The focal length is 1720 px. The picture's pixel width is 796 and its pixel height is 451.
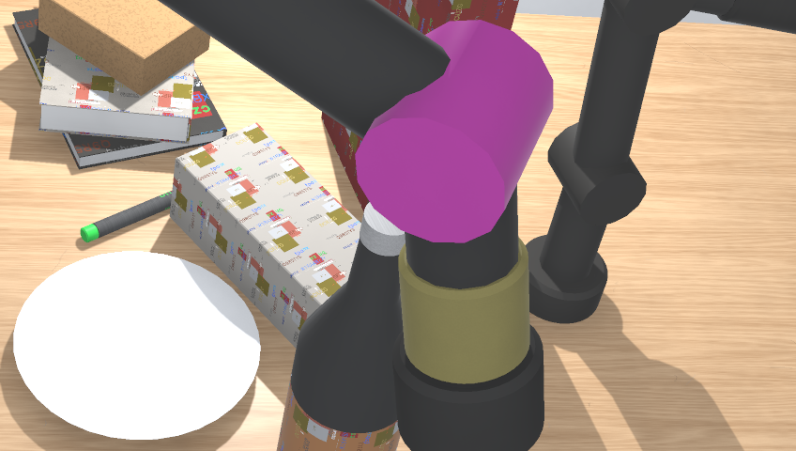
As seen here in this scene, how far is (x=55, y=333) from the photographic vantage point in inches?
49.02

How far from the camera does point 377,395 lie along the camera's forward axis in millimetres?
1025

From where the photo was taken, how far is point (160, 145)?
1399 millimetres

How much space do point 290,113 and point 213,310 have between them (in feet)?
0.805

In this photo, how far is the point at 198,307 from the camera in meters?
1.284

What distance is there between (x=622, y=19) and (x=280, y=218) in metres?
0.313

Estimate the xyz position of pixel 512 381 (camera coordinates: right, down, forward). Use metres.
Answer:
(0.055, 0.075, 0.829)

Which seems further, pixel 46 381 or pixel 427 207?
pixel 46 381

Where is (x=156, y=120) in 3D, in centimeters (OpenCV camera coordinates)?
(-19.3, -8.4, 137.9)

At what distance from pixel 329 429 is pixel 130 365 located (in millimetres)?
246

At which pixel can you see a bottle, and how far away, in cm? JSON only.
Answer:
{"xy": [350, 355], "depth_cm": 101.3}

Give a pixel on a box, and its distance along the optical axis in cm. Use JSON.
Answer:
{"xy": [265, 225], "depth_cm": 127.6}

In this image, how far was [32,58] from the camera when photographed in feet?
4.748

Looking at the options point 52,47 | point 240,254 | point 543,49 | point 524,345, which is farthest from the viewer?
point 543,49

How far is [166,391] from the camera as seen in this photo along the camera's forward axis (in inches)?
48.46

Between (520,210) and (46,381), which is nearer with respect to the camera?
(46,381)

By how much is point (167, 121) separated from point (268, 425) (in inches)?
11.27

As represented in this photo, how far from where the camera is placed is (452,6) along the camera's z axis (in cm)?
116.7

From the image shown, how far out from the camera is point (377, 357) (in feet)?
3.328
